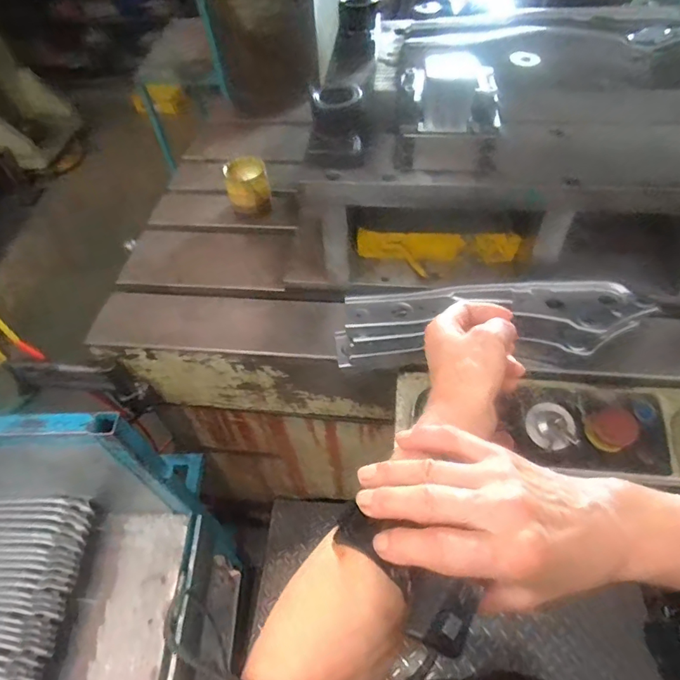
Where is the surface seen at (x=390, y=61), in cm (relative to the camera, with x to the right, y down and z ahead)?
(8.1, -44.7, 75.0)

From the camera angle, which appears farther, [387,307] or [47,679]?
[47,679]

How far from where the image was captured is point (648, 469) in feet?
2.133

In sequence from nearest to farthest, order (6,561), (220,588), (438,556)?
1. (438,556)
2. (6,561)
3. (220,588)

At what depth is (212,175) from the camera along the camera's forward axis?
3.392ft

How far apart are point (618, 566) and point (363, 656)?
146mm

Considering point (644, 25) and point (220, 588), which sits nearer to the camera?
point (644, 25)

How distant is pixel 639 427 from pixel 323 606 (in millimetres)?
599

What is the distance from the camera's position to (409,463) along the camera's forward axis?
284 millimetres

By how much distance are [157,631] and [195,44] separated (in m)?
1.917

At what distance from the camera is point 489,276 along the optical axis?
800mm

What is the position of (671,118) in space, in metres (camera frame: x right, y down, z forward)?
(0.462, -0.308, 0.653)

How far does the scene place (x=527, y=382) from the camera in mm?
710

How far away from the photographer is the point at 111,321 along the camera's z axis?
77.8cm

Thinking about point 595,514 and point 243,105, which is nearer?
point 595,514

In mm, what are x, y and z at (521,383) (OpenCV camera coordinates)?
(276, 66, 711)

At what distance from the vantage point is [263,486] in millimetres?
1325

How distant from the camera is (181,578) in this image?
0.962 meters

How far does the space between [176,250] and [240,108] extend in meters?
0.620

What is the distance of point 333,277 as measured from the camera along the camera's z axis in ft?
2.561

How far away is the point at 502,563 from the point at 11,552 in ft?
3.366

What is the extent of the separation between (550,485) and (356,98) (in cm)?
56.4

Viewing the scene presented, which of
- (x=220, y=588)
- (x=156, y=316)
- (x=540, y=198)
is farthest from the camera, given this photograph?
(x=220, y=588)
